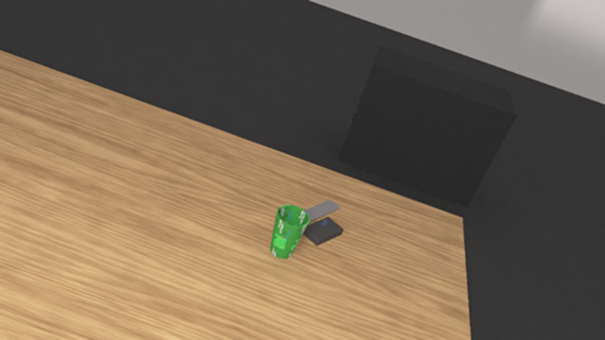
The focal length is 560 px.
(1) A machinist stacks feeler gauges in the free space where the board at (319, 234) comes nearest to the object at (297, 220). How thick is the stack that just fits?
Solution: approx. 4 cm
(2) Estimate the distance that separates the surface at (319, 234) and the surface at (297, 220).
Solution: approx. 6 cm
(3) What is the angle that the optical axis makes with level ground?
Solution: approx. 31 degrees
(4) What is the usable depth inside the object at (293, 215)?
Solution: approx. 6 cm
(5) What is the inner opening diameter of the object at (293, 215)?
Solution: approx. 4 cm
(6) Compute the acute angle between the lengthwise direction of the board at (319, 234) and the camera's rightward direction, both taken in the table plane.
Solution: approx. 45 degrees
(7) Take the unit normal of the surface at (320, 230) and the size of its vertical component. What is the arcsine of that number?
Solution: approx. 90 degrees
